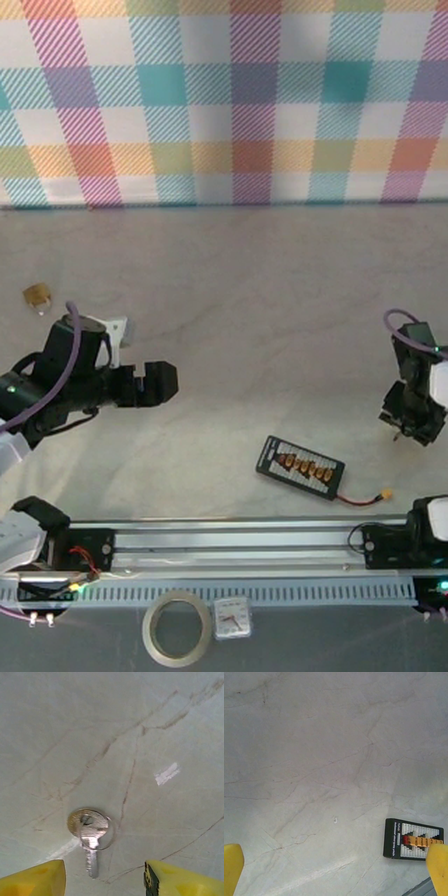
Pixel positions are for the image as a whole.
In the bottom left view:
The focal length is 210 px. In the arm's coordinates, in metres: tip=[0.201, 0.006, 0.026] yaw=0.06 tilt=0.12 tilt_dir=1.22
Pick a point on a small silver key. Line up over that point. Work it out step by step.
Small silver key: pixel (89, 833)
Going straight down, the gripper lands at: (102, 848)
Gap right in the picture ≈ -0.006 m
Gap up in the picture ≈ 0.009 m
Picture right, in the arm's axes = (cos(yaw), sin(yaw)) = (cos(0.06), sin(0.06)) = (0.998, 0.060)
Picture up, in the arm's axes = (-sin(yaw), cos(yaw)) = (-0.060, 0.998)
Move = gap right * picture right + gap up * picture up = -0.006 * (0.998, 0.060) + 0.009 * (-0.060, 0.998) = (-0.007, 0.009) m
Target = tip + move = (0.201, 0.006) + (-0.007, 0.009) = (0.194, 0.015) m
Length of the move = sqrt((-0.007)^2 + 0.009^2) = 0.011 m
Lined up before moving (within 0.02 m)? 0.011 < 0.02, so yes
